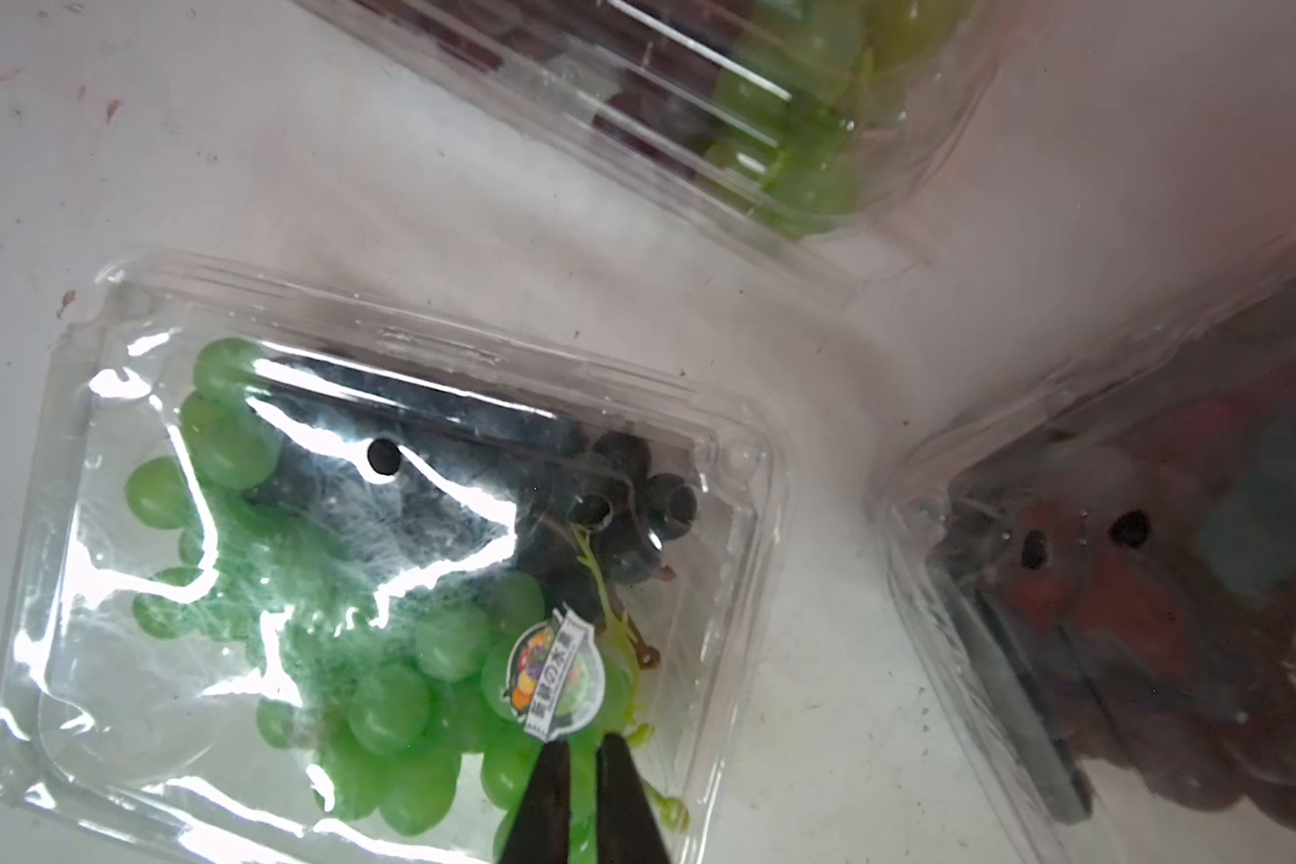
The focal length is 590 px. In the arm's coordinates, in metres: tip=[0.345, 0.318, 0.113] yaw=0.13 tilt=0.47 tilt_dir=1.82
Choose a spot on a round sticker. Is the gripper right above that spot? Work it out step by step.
Round sticker: pixel (550, 673)
Spot straight below the gripper: (602, 673)
Gap right in the image ≈ -0.011 m
Gap up in the image ≈ -0.001 m
Image right, in the arm's axes = (cos(yaw), sin(yaw)) = (cos(0.13), sin(0.13)) = (0.992, 0.130)
Image up, in the arm's axes = (-sin(yaw), cos(yaw)) = (-0.130, 0.992)
Move = gap right × image right + gap up × image up = -0.011 × (0.992, 0.130) + (-0.001) × (-0.130, 0.992) = (-0.011, -0.002) m
Goal = tip + move = (0.345, 0.318) + (-0.011, -0.002) = (0.334, 0.316) m
Distance to move = √((-0.011)² + (-0.002)²) = 0.011 m
Lined up (within 0.02 m)? 0.011 < 0.02, so yes
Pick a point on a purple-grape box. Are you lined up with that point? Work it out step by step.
Purple-grape box: pixel (1231, 592)
Spot straight below the gripper: (602, 673)
Gap right in the image ≈ 0.127 m
Gap up in the image ≈ 0.023 m
Image right, in the arm's axes = (cos(yaw), sin(yaw)) = (cos(0.13), sin(0.13)) = (0.992, 0.130)
Image up, in the arm's axes = (-sin(yaw), cos(yaw)) = (-0.130, 0.992)
Move = gap right × image right + gap up × image up = 0.127 × (0.992, 0.130) + 0.023 × (-0.130, 0.992) = (0.123, 0.039) m
Goal = tip + move = (0.345, 0.318) + (0.123, 0.039) = (0.468, 0.357) m
Distance to move = √(0.123² + 0.039²) = 0.129 m
Lined up (within 0.02 m)? 0.129 ≥ 0.02, so no
